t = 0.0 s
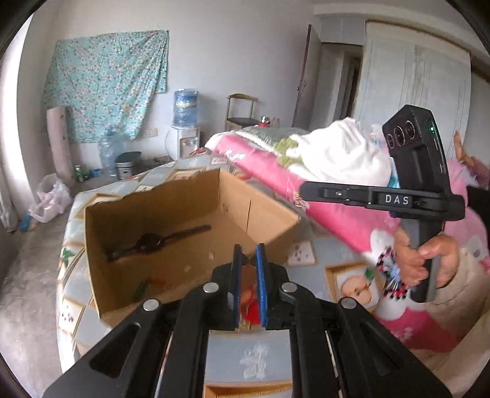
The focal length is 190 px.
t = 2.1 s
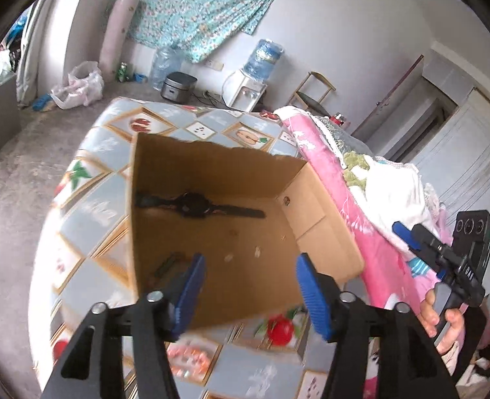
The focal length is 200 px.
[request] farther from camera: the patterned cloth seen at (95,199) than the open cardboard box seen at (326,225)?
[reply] no
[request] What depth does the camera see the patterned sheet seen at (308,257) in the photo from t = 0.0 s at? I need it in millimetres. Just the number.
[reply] 361
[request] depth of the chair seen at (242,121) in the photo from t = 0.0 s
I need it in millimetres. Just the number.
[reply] 2088
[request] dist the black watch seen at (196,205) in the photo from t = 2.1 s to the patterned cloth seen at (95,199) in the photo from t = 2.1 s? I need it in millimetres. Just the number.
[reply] 163
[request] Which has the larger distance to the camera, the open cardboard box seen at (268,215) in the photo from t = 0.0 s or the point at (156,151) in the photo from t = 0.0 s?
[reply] point at (156,151) in the photo from t = 0.0 s
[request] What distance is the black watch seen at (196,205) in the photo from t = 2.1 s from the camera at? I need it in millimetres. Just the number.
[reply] 304
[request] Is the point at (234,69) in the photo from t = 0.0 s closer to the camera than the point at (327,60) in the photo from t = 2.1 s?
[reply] no
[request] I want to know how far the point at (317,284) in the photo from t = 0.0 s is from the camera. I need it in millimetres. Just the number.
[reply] 308
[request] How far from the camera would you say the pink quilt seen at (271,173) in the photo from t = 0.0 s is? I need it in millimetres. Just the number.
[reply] 625
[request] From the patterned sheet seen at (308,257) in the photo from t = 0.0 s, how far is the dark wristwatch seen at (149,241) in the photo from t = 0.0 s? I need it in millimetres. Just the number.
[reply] 318
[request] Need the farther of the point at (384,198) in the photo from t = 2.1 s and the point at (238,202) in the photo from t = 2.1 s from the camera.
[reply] point at (384,198) in the photo from t = 2.1 s
